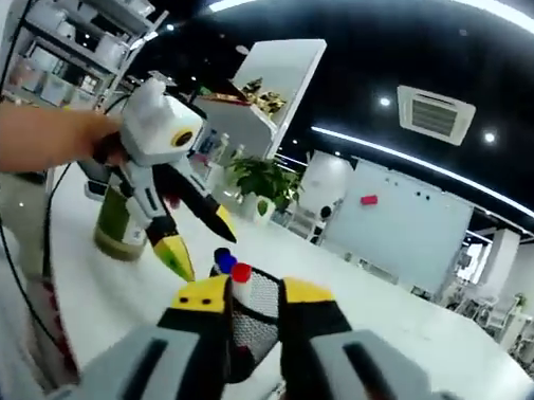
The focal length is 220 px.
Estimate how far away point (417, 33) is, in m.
1.53
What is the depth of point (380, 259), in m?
1.15
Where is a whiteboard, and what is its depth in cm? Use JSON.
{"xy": [409, 234], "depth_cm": 109.4}
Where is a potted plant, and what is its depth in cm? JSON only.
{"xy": [269, 187], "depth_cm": 98.6}
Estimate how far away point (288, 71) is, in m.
1.49
